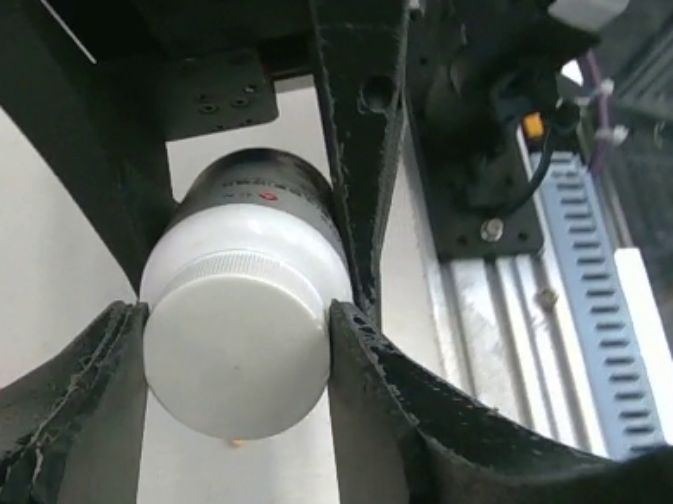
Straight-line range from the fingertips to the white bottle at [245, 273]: 0.7in.
